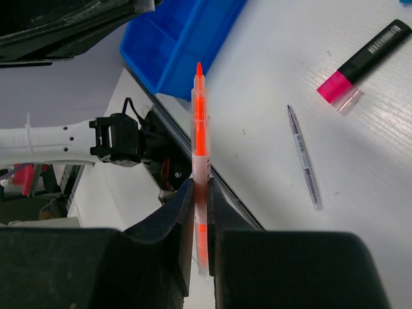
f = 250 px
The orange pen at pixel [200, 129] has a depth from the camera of 13 centimeters.
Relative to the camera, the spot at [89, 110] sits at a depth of 71 centimeters.
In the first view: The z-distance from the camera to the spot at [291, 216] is 34 centimeters.
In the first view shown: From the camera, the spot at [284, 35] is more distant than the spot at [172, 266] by 30 centimeters.
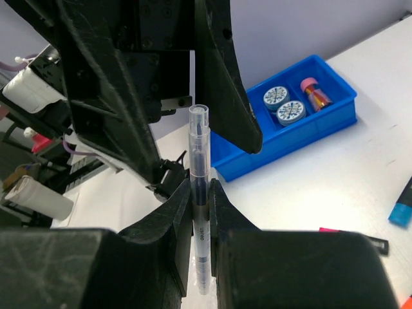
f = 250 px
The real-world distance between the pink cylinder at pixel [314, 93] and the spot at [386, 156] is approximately 21 centimeters.
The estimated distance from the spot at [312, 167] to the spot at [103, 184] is 71 centimeters.
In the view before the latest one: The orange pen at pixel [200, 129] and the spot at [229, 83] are 32 centimeters apart.
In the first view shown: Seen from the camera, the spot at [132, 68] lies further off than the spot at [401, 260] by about 24 centimeters.
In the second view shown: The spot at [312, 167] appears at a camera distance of 55 centimeters.
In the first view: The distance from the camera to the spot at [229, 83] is 43 centimeters.
